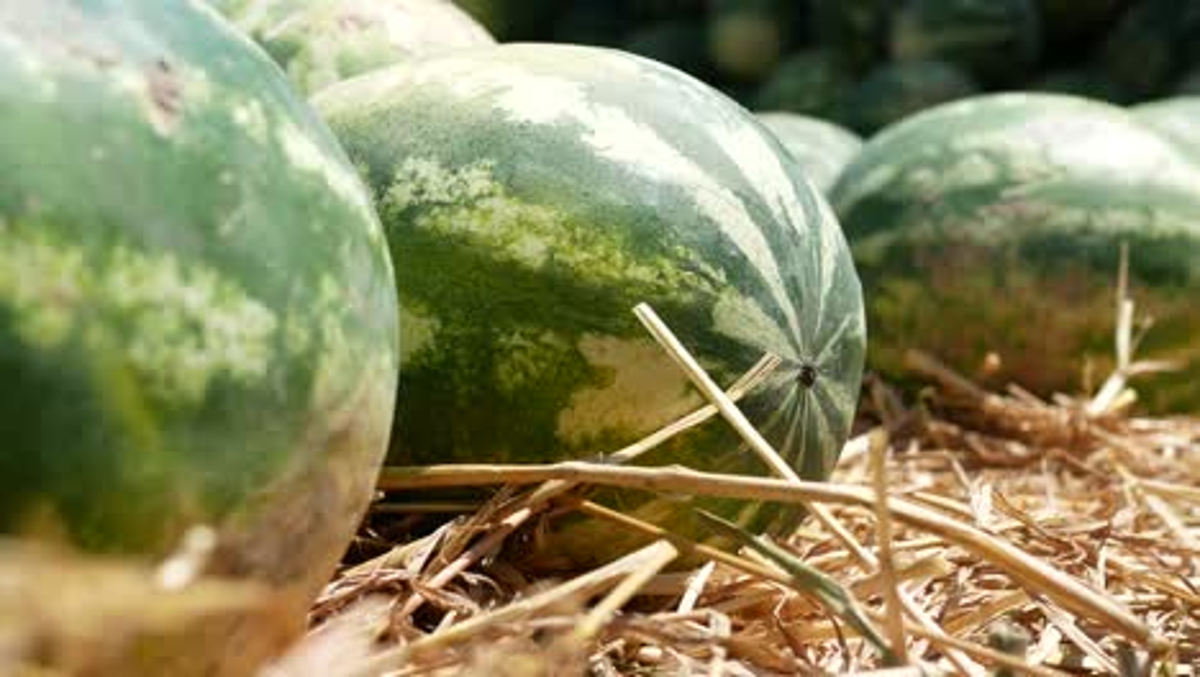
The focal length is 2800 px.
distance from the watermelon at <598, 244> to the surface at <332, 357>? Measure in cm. 26.2 cm.
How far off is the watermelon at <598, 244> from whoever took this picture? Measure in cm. 125.9 cm.
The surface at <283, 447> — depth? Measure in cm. 99.8 cm.
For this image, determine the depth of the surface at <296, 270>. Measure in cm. 101.4 cm.
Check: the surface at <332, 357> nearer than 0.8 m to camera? No.
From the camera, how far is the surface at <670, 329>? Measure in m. 1.254 m.
